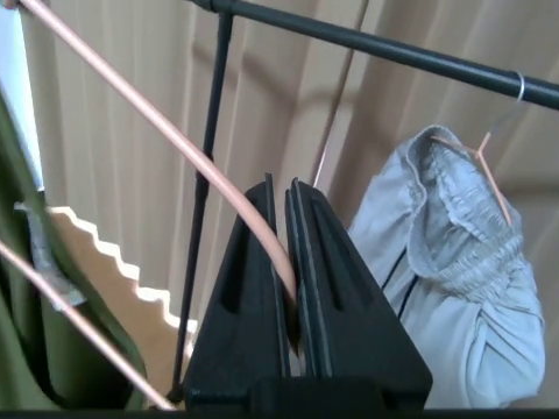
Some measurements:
depth at the spot at column 276, row 106 = 0.843 meters.
depth at the spot at column 408, row 205 = 0.551 meters.
depth at the spot at column 299, row 142 = 0.836 meters.
depth at the spot at column 199, row 105 = 0.950 meters.
